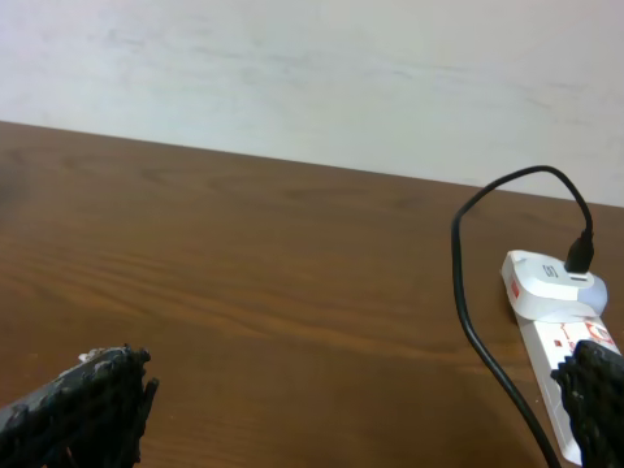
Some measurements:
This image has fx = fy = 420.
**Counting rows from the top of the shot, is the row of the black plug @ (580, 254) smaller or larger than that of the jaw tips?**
smaller

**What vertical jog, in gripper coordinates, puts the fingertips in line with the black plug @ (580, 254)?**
down 3.3 inches

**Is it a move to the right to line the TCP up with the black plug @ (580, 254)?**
yes

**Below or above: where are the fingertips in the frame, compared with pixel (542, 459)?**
above

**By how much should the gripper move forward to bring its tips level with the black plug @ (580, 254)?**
around 8.9 inches

